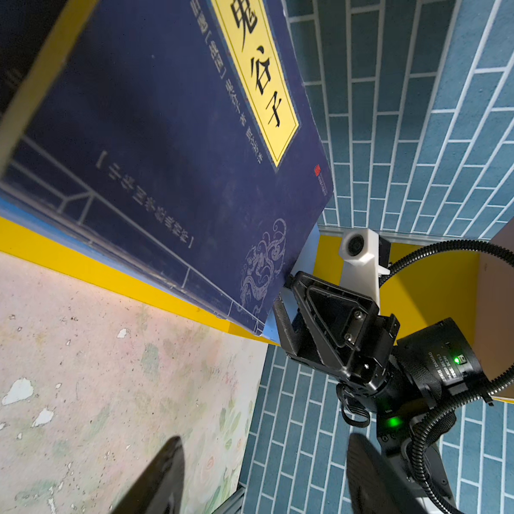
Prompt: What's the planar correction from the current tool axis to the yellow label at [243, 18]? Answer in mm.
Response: 7 millimeters left, 126 millimeters up.

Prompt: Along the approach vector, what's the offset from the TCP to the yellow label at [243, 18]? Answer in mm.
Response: 97 millimeters.

